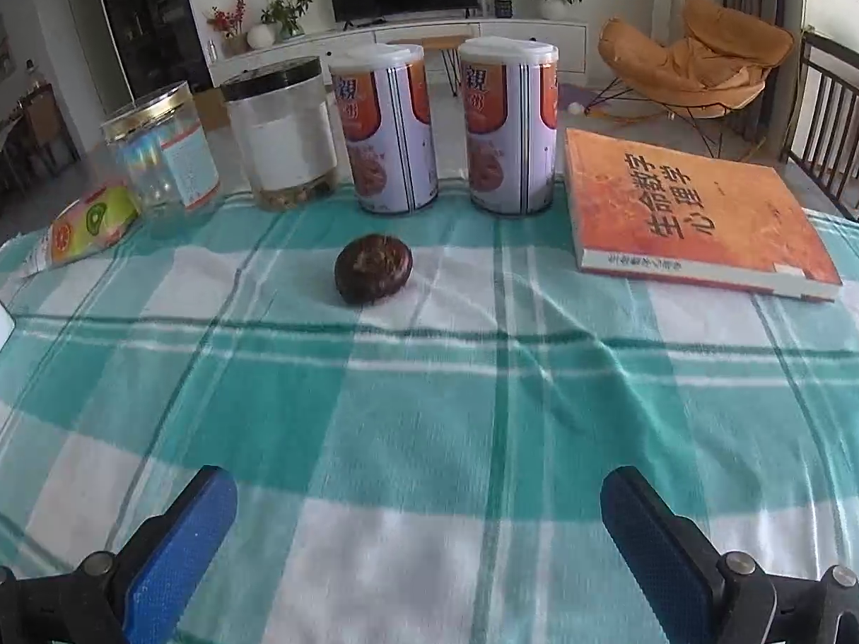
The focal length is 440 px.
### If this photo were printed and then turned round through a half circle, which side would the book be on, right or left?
Left.

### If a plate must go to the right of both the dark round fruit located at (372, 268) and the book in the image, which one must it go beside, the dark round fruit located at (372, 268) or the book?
The book.

